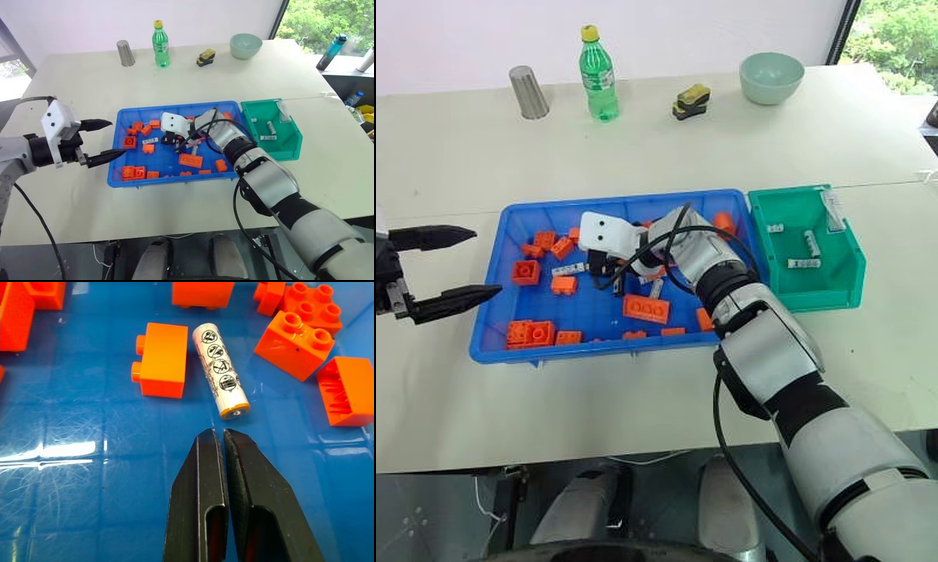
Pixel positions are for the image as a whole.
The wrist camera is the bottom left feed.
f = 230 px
[request] Before the grasp: does the small orange toy brick at pixel [164, 367] fit within a 0.009 m grip aperture?
[reply] No
[request] What's the as-the-crow-flies distance from the small silver-grey cylindrical battery at pixel [220, 370] to the small orange toy brick at pixel [164, 367]?
[reply] 0.029 m
[request] I'm curious how long the small orange toy brick at pixel [164, 367] is.
[reply] 0.038 m
[request] please estimate depth for the small orange toy brick at pixel [164, 367]
[reply] 0.110 m
